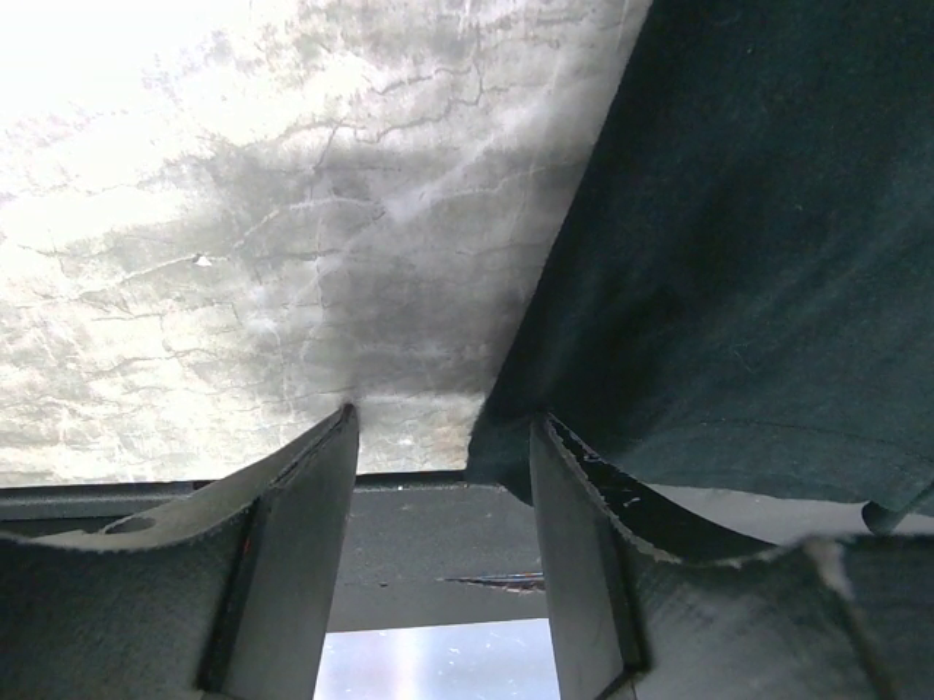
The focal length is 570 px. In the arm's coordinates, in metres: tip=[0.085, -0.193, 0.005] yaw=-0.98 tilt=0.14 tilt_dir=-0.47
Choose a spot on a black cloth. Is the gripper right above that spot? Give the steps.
Black cloth: pixel (727, 327)
Where the gripper would land: (441, 414)
Error right in the picture ≈ 0.065 m
Error up in the picture ≈ 0.031 m
Picture right, in the arm's axes = (cos(yaw), sin(yaw)) = (cos(-0.98), sin(-0.98)) = (0.557, -0.830)
Picture up, in the arm's axes = (-sin(yaw), cos(yaw)) = (0.830, 0.557)
Move = error right × picture right + error up × picture up = 0.065 × (0.557, -0.830) + 0.031 × (0.830, 0.557) = (0.062, -0.037) m
Target = tip + move = (0.085, -0.193) + (0.062, -0.037) = (0.147, -0.230) m
Distance to move = √(0.062² + (-0.037)²) = 0.072 m
Lined up (within 0.02 m)? 0.072 ≥ 0.02, so no
